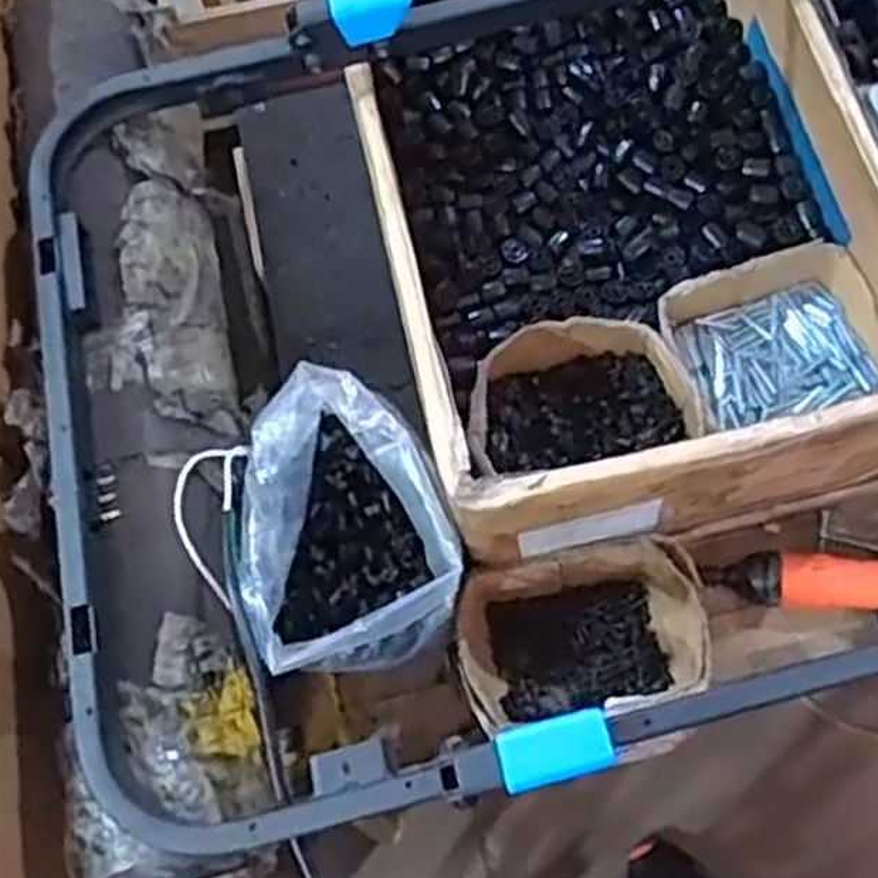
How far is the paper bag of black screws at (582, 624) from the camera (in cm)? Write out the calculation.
Opposite edges: (456, 661), (707, 613)
True size ≈ 18.5 cm
Size in pixels = √((707 − 456)² + (661 − 613)²) = 256 px
Focal length ≈ 1030 px
Depth = focal length × true size / size in pixels = 1030 × 18.5 / 256 = 74.4 cm
